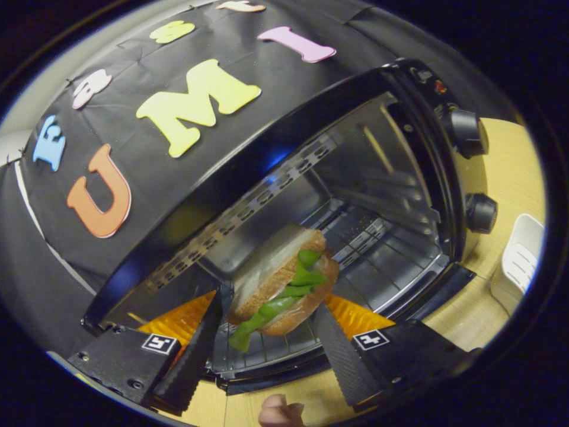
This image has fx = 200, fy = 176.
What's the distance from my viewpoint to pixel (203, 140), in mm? The depth is 484 mm.
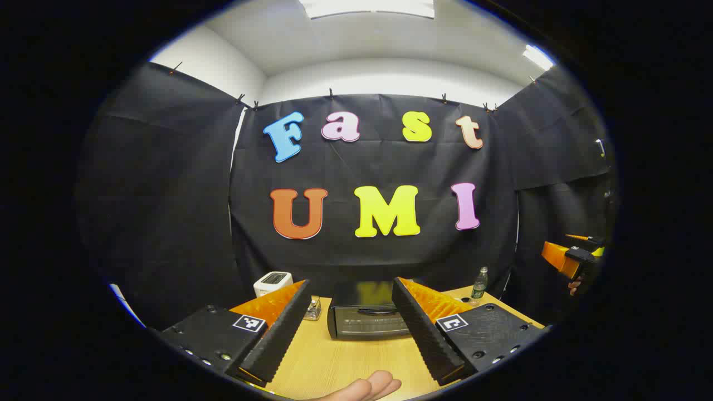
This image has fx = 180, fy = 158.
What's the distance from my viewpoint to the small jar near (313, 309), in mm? The depth is 568 mm.
